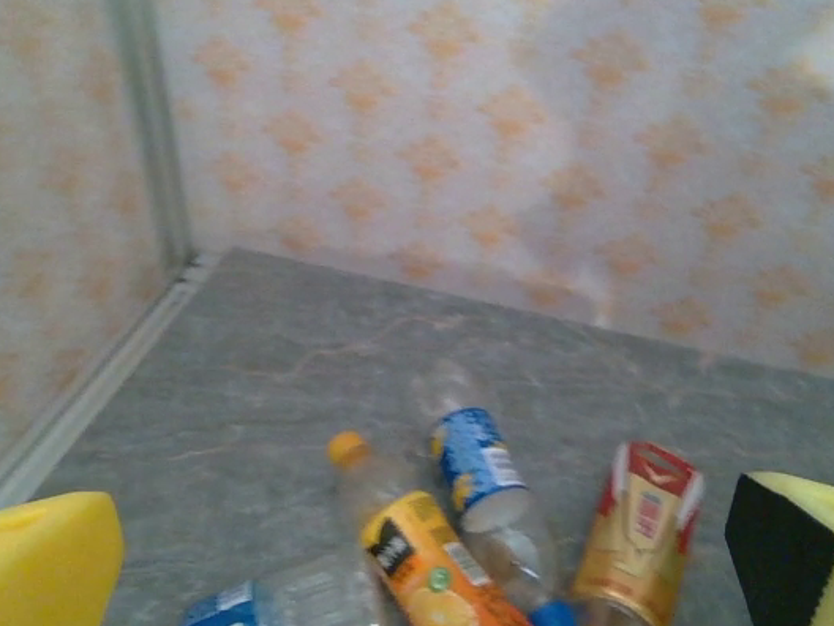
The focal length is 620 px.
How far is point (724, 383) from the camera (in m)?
0.632
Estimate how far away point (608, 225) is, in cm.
60.8
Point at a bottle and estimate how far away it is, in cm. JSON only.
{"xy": [458, 612], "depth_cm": 38.1}
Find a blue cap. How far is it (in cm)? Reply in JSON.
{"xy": [553, 620], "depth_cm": 39.7}
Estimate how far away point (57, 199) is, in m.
0.551
